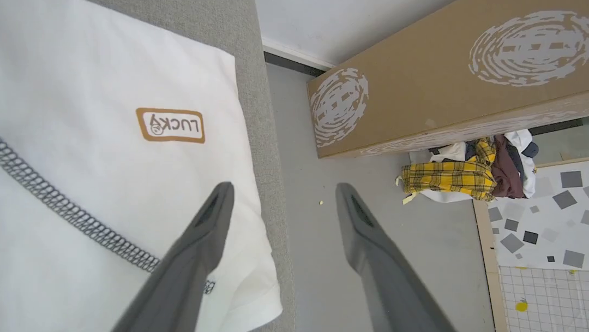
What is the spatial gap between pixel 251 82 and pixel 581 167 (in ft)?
4.96

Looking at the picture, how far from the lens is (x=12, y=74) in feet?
0.35

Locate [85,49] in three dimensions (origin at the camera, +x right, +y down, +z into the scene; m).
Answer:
(-0.110, -0.061, 0.132)

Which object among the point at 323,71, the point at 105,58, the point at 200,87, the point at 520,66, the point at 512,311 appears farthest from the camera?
the point at 512,311

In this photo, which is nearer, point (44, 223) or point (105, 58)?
point (44, 223)

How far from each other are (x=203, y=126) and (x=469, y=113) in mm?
529

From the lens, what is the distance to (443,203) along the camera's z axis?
121.2 cm

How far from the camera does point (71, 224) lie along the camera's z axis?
0.11 metres

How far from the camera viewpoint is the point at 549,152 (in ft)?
4.82

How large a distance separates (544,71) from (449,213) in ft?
3.06

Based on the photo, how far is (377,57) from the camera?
0.65 m

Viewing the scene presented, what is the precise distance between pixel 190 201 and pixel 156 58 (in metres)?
0.09

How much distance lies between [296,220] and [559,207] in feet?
4.11

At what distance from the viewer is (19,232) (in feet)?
0.33

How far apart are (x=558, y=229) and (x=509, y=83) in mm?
1138

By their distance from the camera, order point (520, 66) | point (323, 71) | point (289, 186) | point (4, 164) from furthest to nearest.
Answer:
point (323, 71), point (289, 186), point (520, 66), point (4, 164)

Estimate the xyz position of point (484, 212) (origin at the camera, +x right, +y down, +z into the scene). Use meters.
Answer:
(0.972, 0.236, 1.405)

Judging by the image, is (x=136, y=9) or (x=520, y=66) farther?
(x=520, y=66)

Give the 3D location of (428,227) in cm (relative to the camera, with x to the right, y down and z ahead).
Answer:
(53.4, 24.5, 109.8)

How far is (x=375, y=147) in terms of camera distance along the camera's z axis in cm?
69.5

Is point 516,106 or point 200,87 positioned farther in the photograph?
point 516,106

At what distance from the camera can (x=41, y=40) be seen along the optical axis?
117 millimetres

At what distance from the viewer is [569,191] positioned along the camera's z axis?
1.15m
